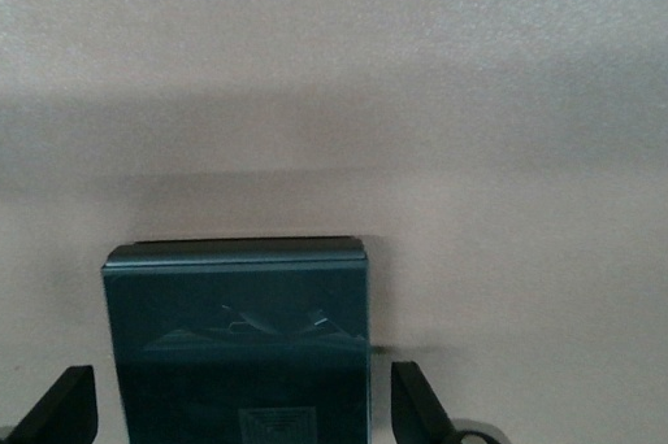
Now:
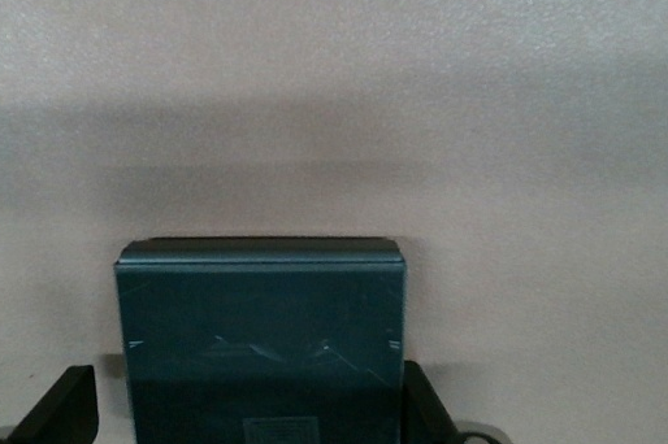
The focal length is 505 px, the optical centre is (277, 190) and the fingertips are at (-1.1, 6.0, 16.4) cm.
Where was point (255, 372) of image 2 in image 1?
[237, 364]
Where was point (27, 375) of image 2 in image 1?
[13, 367]
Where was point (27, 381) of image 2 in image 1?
[13, 372]
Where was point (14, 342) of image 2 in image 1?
[3, 335]
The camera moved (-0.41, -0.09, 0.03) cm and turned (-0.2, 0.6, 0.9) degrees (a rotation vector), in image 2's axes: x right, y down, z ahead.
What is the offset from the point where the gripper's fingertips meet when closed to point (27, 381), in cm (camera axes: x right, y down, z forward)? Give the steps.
Match in image 1: (13, 372)
Lens distortion: small, but the point shifts too little to triangulate reliably
Depth ≈ 15.0 cm
Right of the camera = (x − centre x) × depth ÷ focal length = (27 − 277) × 15.0 ÷ 505 = -7.4 cm
Down from the camera = (y − centre y) × depth ÷ focal length = (381 − 190) × 15.0 ÷ 505 = 5.7 cm
From the fingertips = (right, down, depth) − fingertips = (-7.4, 5.7, 15.0) − (-1.1, 6.0, 16.4) = (-6.3, -0.3, -1.4) cm
Between the fingers? no
